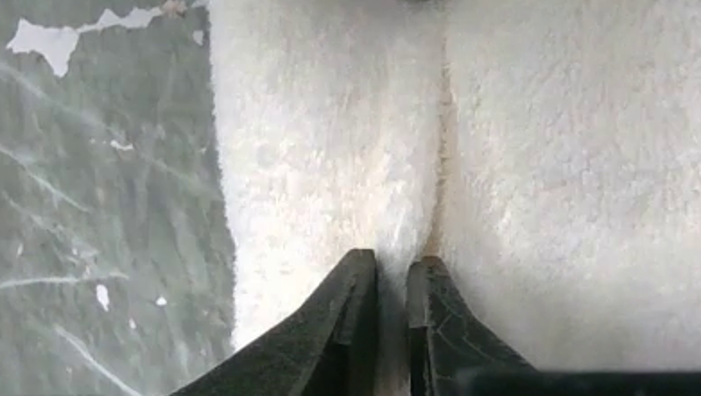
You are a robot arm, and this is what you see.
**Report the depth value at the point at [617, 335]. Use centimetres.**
13.9 cm from the camera.

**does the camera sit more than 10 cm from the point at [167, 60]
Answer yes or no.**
yes

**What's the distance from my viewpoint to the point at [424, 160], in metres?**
0.160 m or so.

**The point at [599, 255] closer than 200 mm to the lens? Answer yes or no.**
yes

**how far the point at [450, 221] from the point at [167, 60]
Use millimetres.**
About 105 mm, straight-line.

